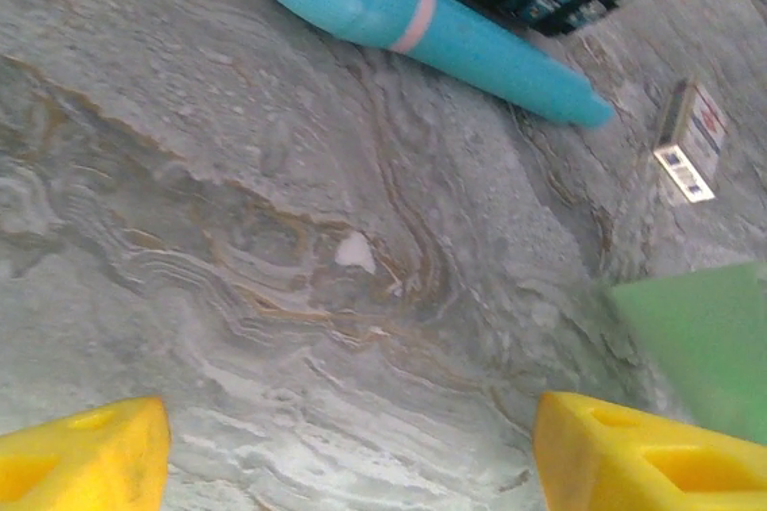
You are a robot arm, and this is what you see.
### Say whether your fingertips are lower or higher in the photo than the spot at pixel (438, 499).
Higher

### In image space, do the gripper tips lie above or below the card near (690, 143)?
Below

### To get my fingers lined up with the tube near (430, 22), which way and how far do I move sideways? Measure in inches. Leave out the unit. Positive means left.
-1.5

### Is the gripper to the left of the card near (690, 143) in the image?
Yes

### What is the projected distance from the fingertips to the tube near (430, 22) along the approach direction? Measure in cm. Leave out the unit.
19.6

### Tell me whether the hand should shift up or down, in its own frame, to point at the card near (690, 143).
down

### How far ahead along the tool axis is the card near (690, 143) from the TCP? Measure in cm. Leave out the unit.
32.4

